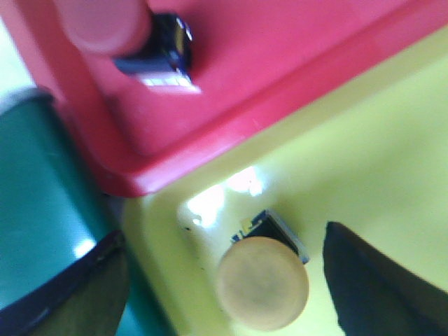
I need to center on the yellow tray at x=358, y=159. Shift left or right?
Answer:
right
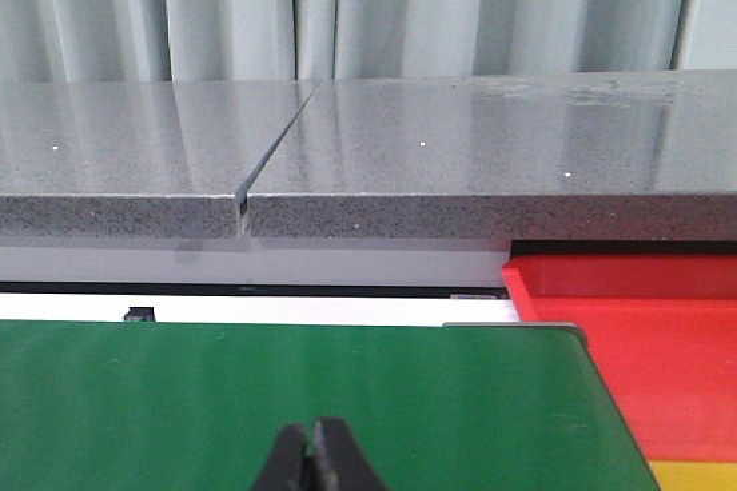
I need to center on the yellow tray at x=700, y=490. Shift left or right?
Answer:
right
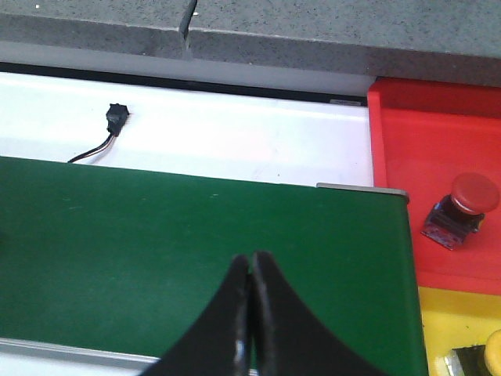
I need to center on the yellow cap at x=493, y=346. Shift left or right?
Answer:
right
